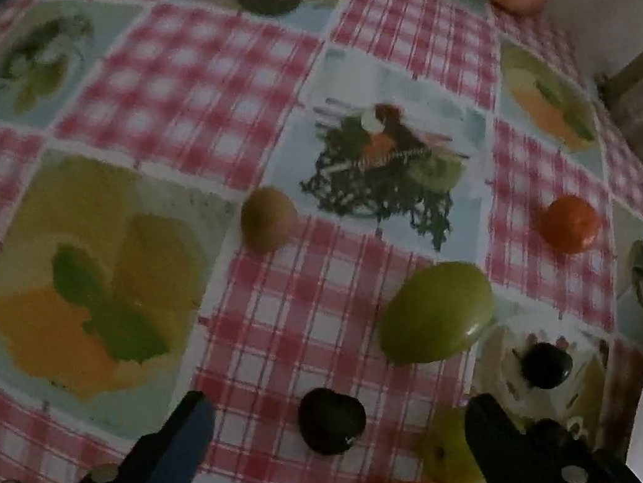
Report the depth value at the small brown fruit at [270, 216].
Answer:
The camera is separated from the small brown fruit at [270, 216] by 5.9 inches.
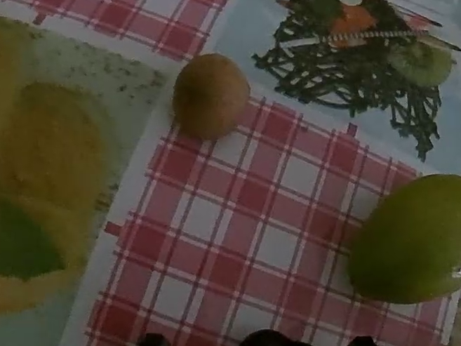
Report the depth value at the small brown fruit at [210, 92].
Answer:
The camera is separated from the small brown fruit at [210, 92] by 4.8 inches.
